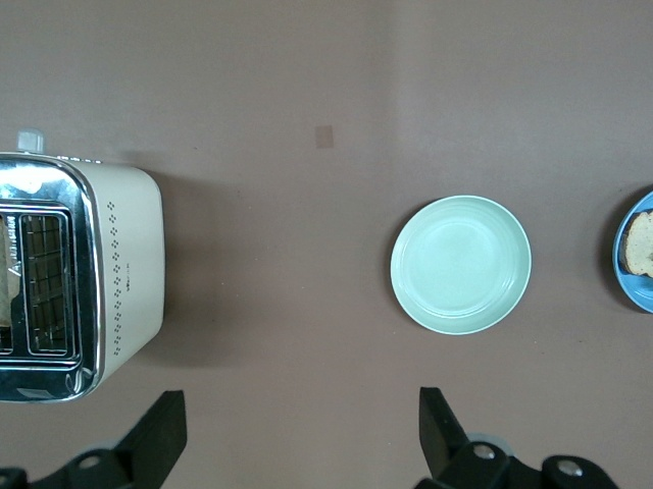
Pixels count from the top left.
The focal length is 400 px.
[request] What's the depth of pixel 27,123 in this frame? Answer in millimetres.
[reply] 527
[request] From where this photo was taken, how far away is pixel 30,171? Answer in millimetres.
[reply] 360
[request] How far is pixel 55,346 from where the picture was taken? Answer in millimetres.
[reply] 405
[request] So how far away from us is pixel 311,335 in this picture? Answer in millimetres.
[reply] 583
